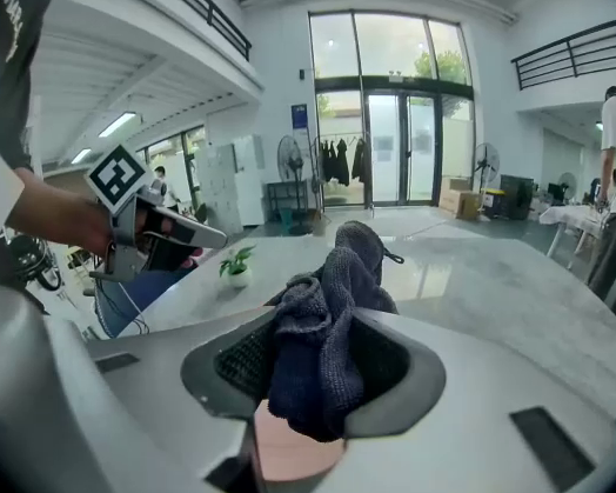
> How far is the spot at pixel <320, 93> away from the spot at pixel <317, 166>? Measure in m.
1.53
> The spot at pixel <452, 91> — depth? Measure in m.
2.08
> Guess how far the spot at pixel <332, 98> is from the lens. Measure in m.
2.67
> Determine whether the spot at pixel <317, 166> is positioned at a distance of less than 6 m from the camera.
yes
